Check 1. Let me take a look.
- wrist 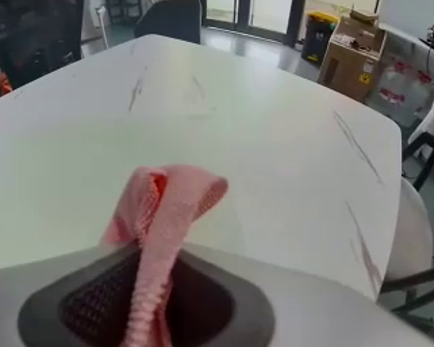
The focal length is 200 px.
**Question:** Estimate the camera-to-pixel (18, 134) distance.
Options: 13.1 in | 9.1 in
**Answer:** 9.1 in

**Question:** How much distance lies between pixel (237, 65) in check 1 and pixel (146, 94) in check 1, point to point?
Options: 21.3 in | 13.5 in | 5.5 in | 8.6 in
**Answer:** 8.6 in

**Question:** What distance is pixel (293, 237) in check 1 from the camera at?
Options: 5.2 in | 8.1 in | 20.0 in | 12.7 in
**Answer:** 8.1 in

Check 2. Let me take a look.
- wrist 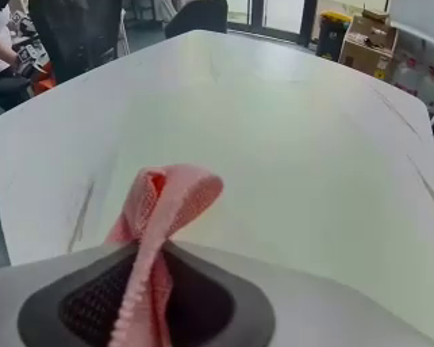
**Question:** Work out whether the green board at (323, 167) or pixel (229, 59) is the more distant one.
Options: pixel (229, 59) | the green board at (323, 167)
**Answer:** pixel (229, 59)

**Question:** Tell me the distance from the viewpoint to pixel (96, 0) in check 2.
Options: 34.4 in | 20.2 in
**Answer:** 20.2 in

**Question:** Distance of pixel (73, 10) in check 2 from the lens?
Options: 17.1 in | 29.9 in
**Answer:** 17.1 in

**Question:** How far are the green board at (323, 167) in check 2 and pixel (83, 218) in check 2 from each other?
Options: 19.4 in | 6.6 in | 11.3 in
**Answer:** 11.3 in

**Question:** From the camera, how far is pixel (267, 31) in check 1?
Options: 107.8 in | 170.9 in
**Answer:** 107.8 in

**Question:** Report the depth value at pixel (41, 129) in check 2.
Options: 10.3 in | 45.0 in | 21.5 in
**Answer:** 10.3 in

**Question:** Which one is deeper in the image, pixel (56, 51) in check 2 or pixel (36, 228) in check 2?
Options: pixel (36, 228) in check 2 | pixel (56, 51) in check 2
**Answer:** pixel (56, 51) in check 2

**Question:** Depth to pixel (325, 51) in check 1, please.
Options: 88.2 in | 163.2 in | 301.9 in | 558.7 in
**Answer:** 88.2 in

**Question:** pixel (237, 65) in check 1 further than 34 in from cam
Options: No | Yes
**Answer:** No

